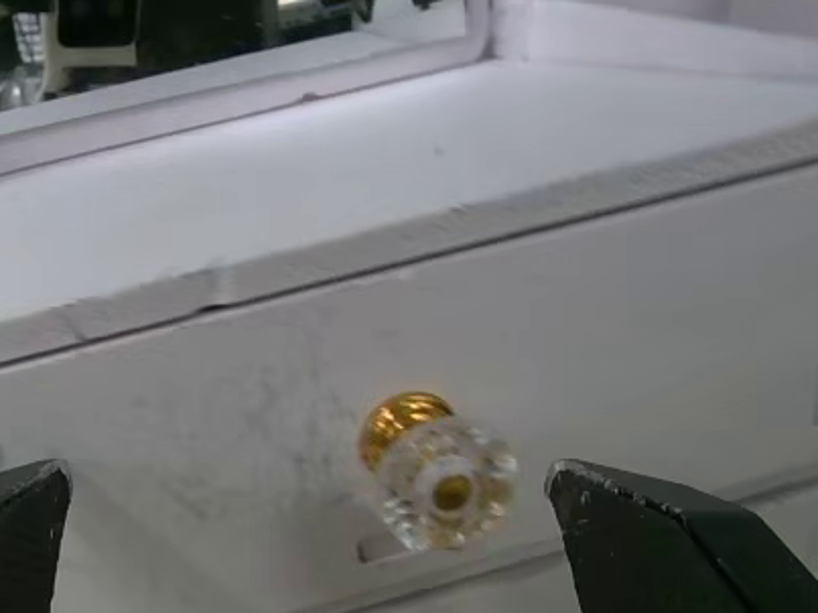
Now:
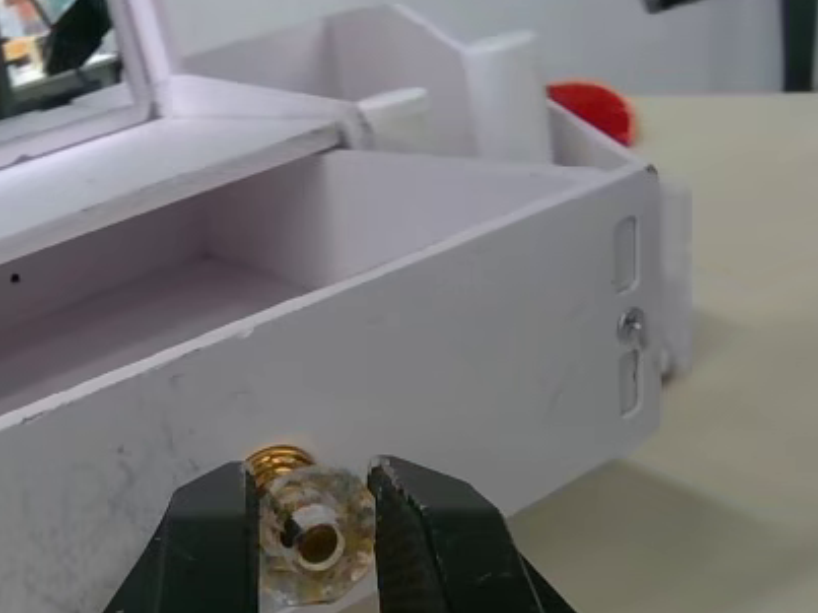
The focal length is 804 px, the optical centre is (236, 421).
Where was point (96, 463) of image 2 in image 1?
moved
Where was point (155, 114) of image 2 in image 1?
[491, 52]
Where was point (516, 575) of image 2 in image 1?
on the gripper
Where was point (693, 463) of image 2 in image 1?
out of view
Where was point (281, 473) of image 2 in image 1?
moved
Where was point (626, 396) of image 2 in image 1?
moved
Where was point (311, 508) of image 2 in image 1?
moved
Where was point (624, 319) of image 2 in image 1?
moved
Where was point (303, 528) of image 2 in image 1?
moved
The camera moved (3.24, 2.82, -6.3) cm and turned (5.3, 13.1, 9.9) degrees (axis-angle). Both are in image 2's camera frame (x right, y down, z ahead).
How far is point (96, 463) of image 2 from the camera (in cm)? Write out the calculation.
Match in image 1: it moved, so can't triangulate
Estimated depth ≈ 9.6 cm
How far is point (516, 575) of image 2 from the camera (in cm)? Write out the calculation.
Match in image 1: it moves with the camera, so can't triangulate
Estimated depth ≈ 6.9 cm
